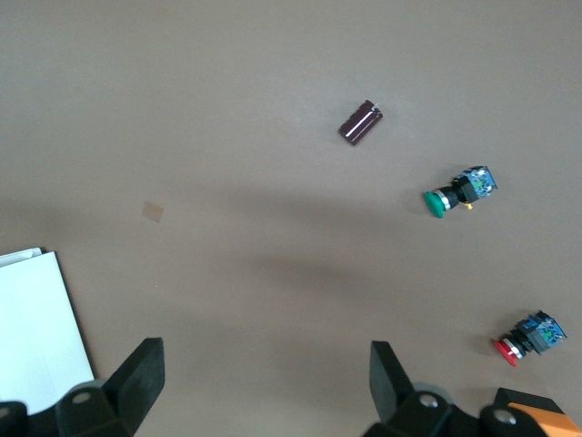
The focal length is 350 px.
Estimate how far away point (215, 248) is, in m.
0.512
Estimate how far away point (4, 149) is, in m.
0.526
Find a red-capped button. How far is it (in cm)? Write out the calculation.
Location: (530, 337)
Endpoints: (502, 354), (557, 321)
Apparent span = sqrt((557 - 502)^2 + (354 - 321)^2) = 64 px
Real span: about 7.9 cm
Distance = focal length * real span / apparent span = 350 * 7.9 / 64 = 43.2 cm
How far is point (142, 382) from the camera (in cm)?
12.8
